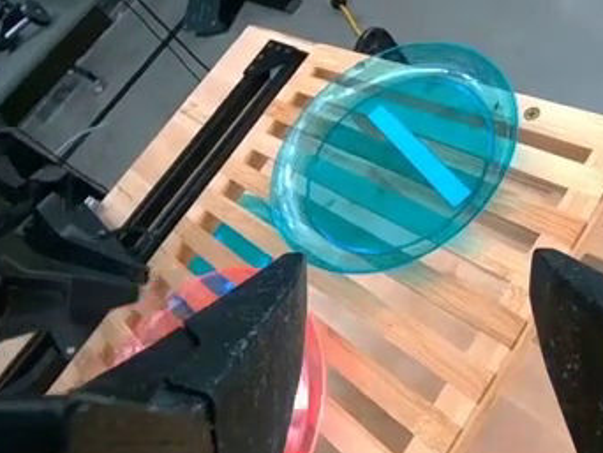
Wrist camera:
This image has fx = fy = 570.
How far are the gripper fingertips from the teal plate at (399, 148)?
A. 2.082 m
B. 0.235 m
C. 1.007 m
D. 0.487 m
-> B. 0.235 m
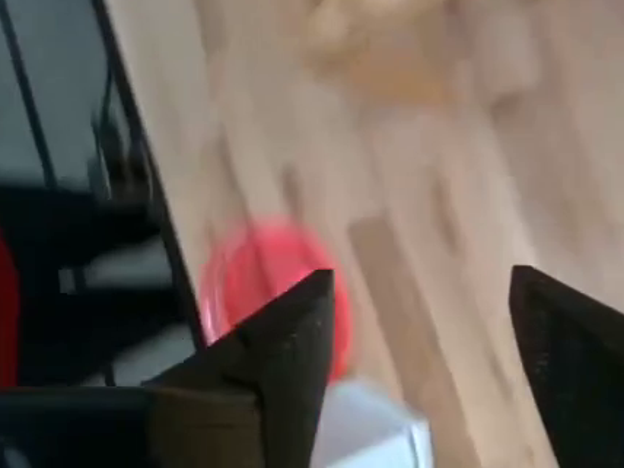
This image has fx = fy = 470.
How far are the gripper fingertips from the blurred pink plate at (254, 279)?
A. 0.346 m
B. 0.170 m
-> A. 0.346 m
